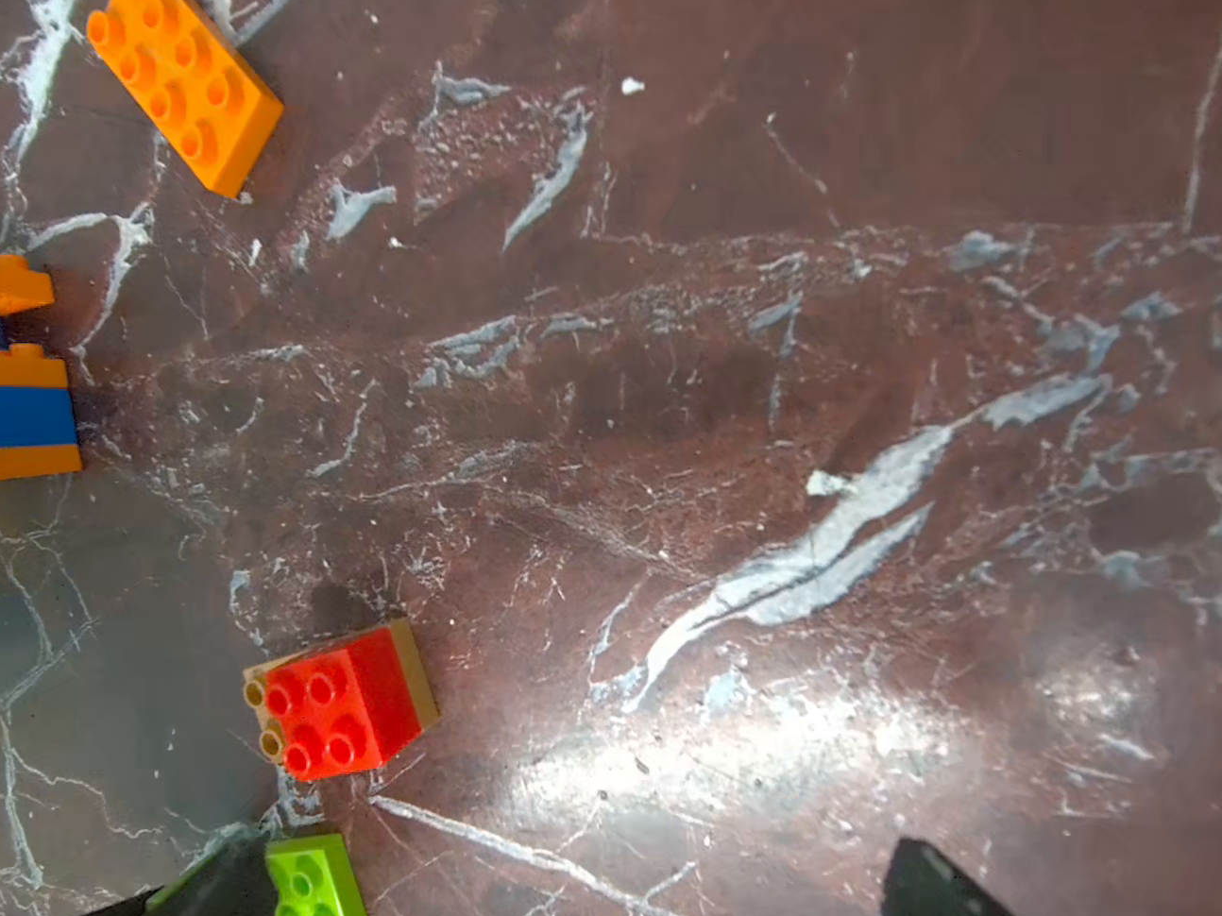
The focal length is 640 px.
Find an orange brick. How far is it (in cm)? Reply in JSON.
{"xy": [194, 84], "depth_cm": 18.7}
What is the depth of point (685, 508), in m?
0.164
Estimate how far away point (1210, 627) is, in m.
0.129
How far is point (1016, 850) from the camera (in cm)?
14.7
